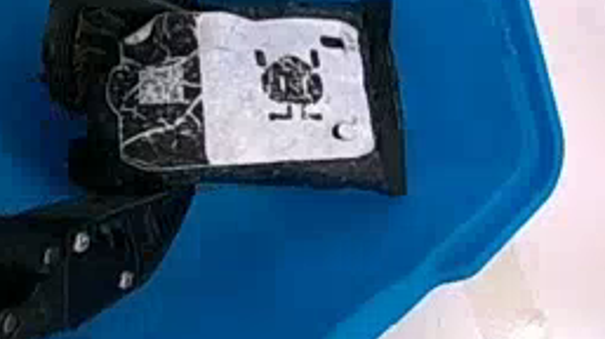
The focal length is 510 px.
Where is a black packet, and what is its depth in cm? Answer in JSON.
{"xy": [241, 95], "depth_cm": 17.7}
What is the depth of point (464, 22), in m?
0.212
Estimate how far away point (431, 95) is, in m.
0.240
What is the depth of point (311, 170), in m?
0.193
